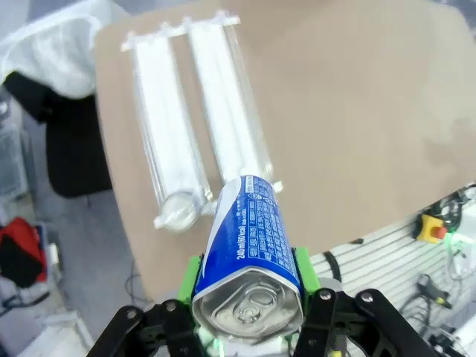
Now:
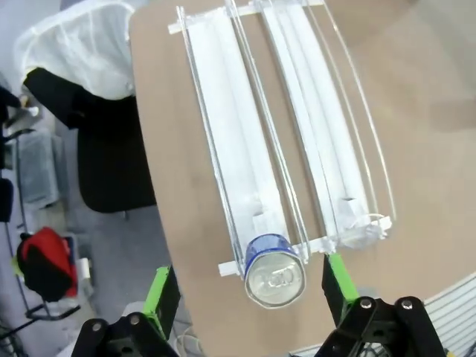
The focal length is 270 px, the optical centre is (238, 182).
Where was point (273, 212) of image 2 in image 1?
[191, 179]
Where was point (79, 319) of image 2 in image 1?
[50, 306]
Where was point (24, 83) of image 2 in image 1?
[3, 84]
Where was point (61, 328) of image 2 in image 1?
[34, 316]
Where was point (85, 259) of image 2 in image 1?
[54, 246]
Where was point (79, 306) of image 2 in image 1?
[49, 292]
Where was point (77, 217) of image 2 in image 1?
[45, 207]
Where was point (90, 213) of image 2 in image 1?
[56, 202]
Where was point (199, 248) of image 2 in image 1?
[141, 207]
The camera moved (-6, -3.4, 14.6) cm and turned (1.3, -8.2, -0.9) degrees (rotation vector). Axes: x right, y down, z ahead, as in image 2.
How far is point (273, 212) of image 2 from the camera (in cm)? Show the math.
In image 1: (191, 179)
Lens distortion: small
With the camera's turn undone = (191, 179) rotated by (-1.3, 8.2, 0.9) degrees = (230, 185)
Disparity in x = 230 - 273 = -43 px
Pixels from centre = 230 - 238 = -8 px
Depth = (focal length * move right - pixels from centre * move ahead) / disparity = (270 * (-6) - (-8) * 14.6) / (-43) = (-1620 - (-116.8)) / (-43) = -1503.2 / (-43) = 35.0 cm
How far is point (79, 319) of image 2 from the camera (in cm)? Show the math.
In image 1: (50, 306)
Lens distortion: too large to triangulate
Depth by eye: about 124.3 cm
